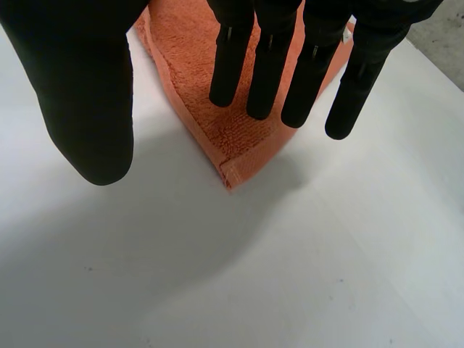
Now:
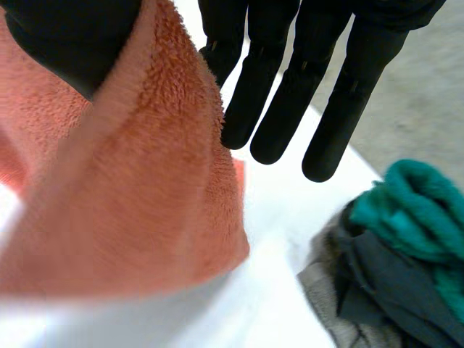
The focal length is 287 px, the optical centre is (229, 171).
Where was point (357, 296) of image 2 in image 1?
out of view
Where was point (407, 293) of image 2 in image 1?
out of view
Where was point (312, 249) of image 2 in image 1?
out of view
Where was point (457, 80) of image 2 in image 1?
out of view
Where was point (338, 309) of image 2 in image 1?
out of view
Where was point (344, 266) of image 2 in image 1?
out of view
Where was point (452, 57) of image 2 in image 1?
out of view
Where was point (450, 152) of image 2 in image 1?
out of view
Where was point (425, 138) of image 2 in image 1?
out of view
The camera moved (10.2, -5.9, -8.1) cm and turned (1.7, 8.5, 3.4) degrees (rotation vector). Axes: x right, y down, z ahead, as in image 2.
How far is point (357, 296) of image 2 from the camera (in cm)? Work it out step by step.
In image 1: out of view, so can't triangulate
Depth by eye: about 31.0 cm
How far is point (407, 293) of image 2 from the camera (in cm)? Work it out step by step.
In image 1: out of view, so can't triangulate
Depth by eye: about 27.6 cm
